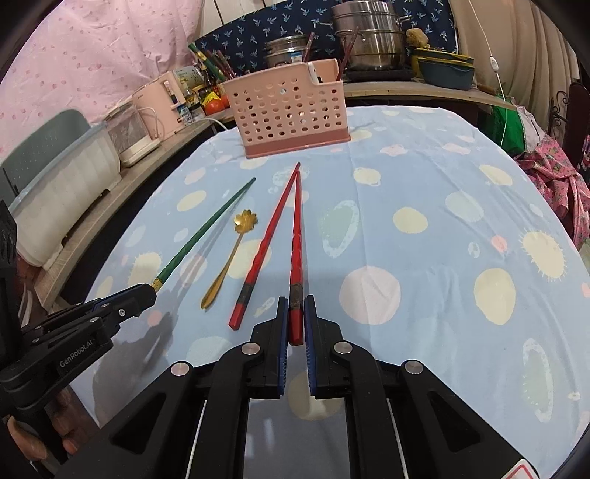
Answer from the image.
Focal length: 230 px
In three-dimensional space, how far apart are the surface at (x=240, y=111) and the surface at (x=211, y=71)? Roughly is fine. 41 inches
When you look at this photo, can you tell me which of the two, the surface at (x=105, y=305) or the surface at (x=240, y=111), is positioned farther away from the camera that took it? the surface at (x=240, y=111)
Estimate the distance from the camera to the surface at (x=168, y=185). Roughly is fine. 16 inches
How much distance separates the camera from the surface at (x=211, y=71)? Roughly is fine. 37 inches
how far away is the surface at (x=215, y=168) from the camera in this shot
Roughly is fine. 15 inches
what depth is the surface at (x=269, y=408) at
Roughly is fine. 5 inches
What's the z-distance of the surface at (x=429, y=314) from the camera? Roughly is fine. 5 inches
